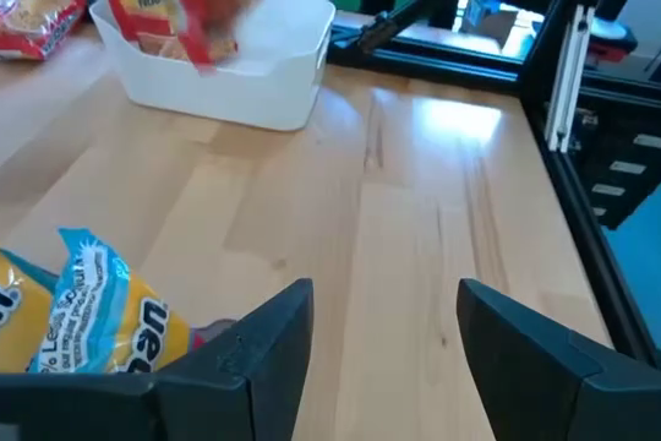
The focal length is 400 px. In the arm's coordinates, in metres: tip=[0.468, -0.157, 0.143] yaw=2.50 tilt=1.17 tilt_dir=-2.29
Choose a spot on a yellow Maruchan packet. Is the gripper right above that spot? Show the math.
Yellow Maruchan packet: pixel (3, 288)
Where the gripper would land: below the image
Offset right in the image ~ -0.127 m
Offset up in the image ~ 0.019 m
Image right, in the arm's axes = (cos(yaw), sin(yaw)) = (cos(2.50), sin(2.50)) = (-0.801, 0.598)
Image up, in the arm's axes = (-sin(yaw), cos(yaw)) = (-0.598, -0.801)
Move = offset right * image right + offset up * image up = -0.127 * (-0.801, 0.598) + 0.019 * (-0.598, -0.801) = (0.090, -0.091) m
Target = tip + move = (0.468, -0.157) + (0.090, -0.091) = (0.558, -0.248) m
Distance to move = sqrt(0.090**2 + (-0.091)**2) = 0.128 m
Lined up (within 0.02 m)? 0.128 >= 0.02, so no
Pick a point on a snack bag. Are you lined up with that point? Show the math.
Snack bag: pixel (116, 332)
Where the gripper would land: below the image
Offset right in the image ~ -0.076 m
Offset up in the image ~ -0.002 m
Image right, in the arm's axes = (cos(yaw), sin(yaw)) = (cos(2.50), sin(2.50)) = (-0.801, 0.598)
Image up, in the arm's axes = (-sin(yaw), cos(yaw)) = (-0.598, -0.801)
Move = offset right * image right + offset up * image up = -0.076 * (-0.801, 0.598) + (-0.002) * (-0.598, -0.801) = (0.062, -0.044) m
Target = tip + move = (0.468, -0.157) + (0.062, -0.044) = (0.530, -0.201) m
Distance to move = sqrt(0.062**2 + (-0.044)**2) = 0.076 m
Lined up (within 0.02 m)? 0.076 >= 0.02, so no
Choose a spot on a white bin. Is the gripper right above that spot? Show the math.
White bin: pixel (258, 92)
Where the gripper would land: below the image
Offset right in the image ~ -0.076 m
Offset up in the image ~ 0.270 m
Image right, in the arm's axes = (cos(yaw), sin(yaw)) = (cos(2.50), sin(2.50)) = (-0.801, 0.598)
Image up, in the arm's axes = (-sin(yaw), cos(yaw)) = (-0.598, -0.801)
Move = offset right * image right + offset up * image up = -0.076 * (-0.801, 0.598) + 0.270 * (-0.598, -0.801) = (-0.101, -0.262) m
Target = tip + move = (0.468, -0.157) + (-0.101, -0.262) = (0.367, -0.419) m
Distance to move = sqrt((-0.101)**2 + (-0.262)**2) = 0.281 m
Lined up (within 0.02 m)? 0.281 >= 0.02, so no
